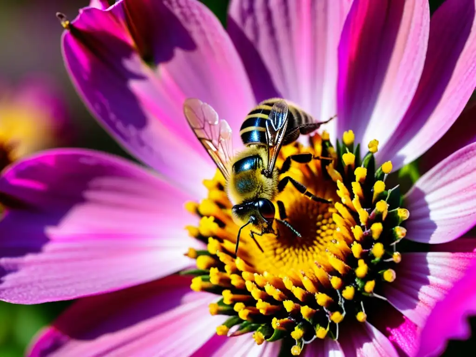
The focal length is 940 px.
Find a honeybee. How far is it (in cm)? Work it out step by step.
Pixel: (255, 158)
Edges: (209, 105), (278, 234)
Apparent size = √((278 − 209)² + (234 − 105)²) = 146 px
Actual size ≈ 1.2 cm
Depth = focal length × actual size / apparent size = 940 × 1.2 / 146 = 7.7 cm
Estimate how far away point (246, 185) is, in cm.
8.0
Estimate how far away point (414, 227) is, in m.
0.08
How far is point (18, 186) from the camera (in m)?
0.09
